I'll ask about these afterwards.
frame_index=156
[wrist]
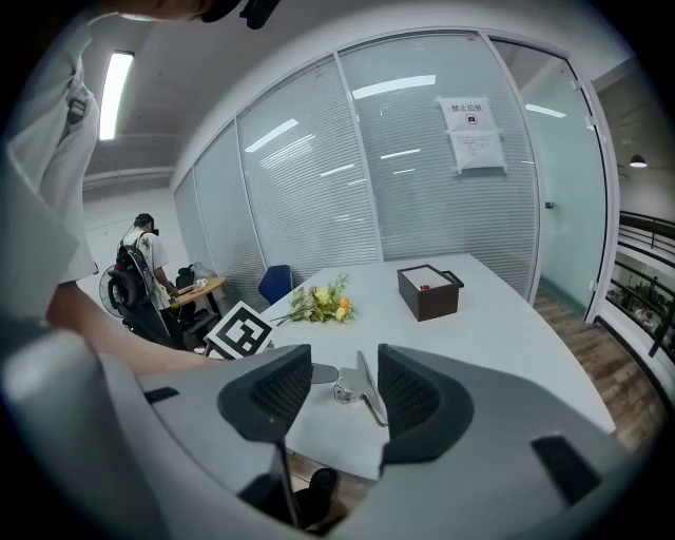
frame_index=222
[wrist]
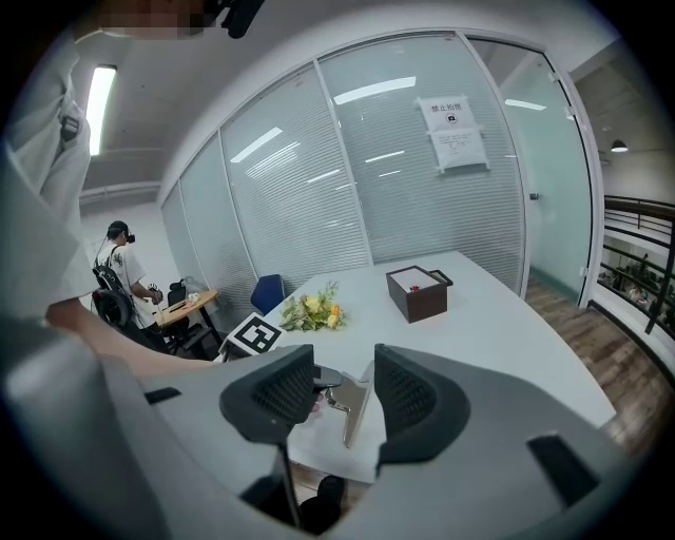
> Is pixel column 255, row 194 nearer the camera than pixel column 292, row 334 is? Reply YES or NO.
NO
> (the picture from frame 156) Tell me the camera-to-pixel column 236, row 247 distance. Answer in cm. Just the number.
163.2
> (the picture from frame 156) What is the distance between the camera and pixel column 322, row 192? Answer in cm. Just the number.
106.4
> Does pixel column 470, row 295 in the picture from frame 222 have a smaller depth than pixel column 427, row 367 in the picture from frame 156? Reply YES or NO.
NO
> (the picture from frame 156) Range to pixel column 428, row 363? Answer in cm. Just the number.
7.1
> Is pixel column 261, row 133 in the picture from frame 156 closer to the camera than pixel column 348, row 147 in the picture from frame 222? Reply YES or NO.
NO
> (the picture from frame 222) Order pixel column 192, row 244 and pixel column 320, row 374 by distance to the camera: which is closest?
pixel column 320, row 374
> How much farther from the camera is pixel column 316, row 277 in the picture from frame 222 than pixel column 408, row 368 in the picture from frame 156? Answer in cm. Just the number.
107.0
